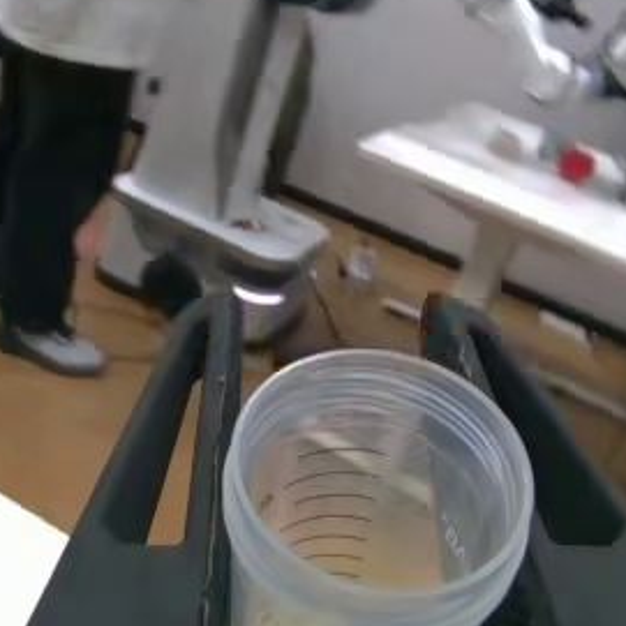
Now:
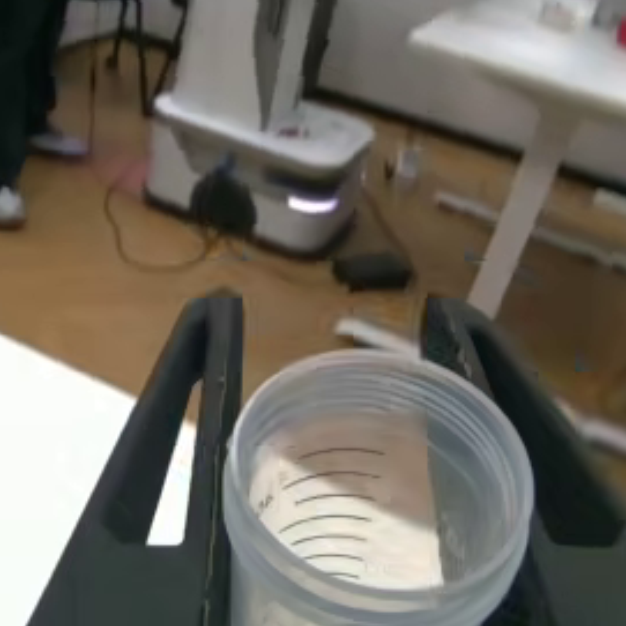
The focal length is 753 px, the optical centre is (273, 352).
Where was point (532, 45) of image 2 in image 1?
[479, 166]
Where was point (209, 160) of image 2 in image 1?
[161, 242]
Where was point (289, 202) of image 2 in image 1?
[238, 291]
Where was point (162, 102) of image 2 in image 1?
[121, 181]
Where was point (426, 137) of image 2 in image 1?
[379, 243]
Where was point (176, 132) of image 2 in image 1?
[133, 212]
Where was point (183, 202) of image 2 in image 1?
[132, 280]
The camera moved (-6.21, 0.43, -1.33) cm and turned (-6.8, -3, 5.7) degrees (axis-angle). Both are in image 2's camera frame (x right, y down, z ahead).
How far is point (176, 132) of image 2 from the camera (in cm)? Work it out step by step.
In image 1: (133, 212)
Lens distortion: small
Without the rotation = (133, 212) rotated by (6.8, 3, -5.7) degrees = (152, 132)
Disparity in x = 152 − 176 = -24 px
Pixels from centre = 152 − 273 = -121 px
Depth = (focal length × move right − pixels from centre × move ahead) ÷ disparity = (753 × (-6.21) − (-121) × (-1.33)) ÷ (-24) = (-4676.13 − 160.93) ÷ (-24) = -4837.06 ÷ (-24) = 201.5 cm
